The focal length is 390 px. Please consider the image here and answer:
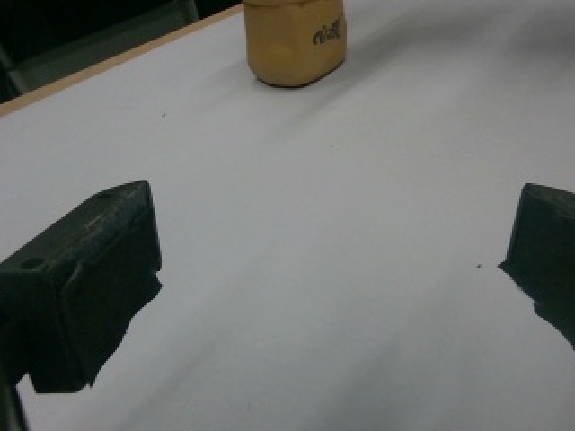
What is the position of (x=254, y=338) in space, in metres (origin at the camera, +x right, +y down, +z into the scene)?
(-0.013, 0.049, 0.155)

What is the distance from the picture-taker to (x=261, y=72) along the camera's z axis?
12.16 inches

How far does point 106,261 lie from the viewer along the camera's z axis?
0.078m

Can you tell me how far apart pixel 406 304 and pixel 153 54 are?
38.9cm

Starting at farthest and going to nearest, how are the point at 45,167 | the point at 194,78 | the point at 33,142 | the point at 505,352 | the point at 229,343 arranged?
the point at 194,78 > the point at 33,142 > the point at 45,167 > the point at 229,343 > the point at 505,352

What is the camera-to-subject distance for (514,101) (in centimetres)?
24.8

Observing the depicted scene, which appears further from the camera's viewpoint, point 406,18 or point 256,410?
point 406,18

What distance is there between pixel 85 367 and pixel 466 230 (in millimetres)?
160

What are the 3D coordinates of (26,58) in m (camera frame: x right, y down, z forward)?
(-0.944, -0.569, 1.446)

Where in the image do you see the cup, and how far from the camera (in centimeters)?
(297, 40), 28.1 centimeters

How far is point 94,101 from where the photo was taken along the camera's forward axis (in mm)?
355

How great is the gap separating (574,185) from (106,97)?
0.359m

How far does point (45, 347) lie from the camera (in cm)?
6.9

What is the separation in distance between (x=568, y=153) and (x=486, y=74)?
103mm

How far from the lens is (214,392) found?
14.2cm

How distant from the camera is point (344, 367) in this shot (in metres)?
0.140

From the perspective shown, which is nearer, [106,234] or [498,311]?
[106,234]

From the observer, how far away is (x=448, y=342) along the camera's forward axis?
0.459ft
